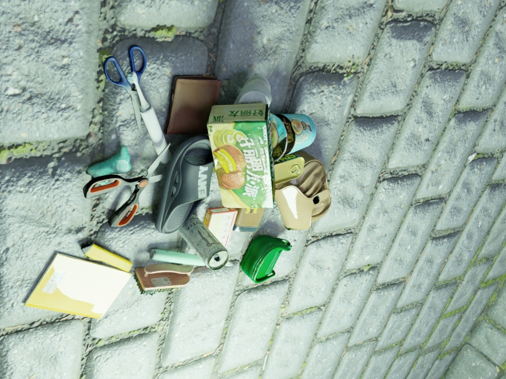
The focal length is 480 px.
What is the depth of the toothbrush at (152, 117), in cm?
92.7
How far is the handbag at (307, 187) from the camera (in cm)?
122.7
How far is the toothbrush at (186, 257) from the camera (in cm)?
117.6
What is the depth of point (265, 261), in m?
1.290
